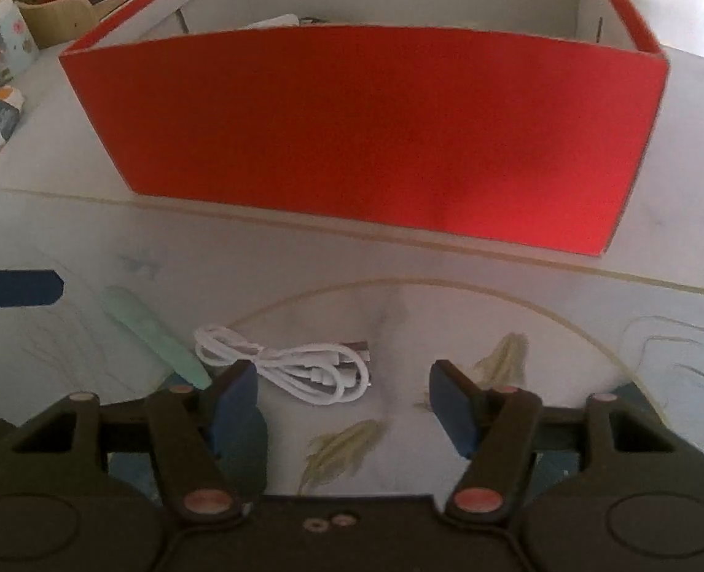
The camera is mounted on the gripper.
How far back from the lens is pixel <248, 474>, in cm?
Approximately 16.0 centimeters.
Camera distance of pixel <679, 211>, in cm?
Approximately 20.2 centimeters.
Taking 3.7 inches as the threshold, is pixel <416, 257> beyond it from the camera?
Yes.
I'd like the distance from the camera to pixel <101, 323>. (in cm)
Approximately 21.0 centimeters.
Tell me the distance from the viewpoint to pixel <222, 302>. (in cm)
Approximately 20.9 centimeters.
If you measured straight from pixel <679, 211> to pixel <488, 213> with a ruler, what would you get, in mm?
Approximately 122 millimeters.
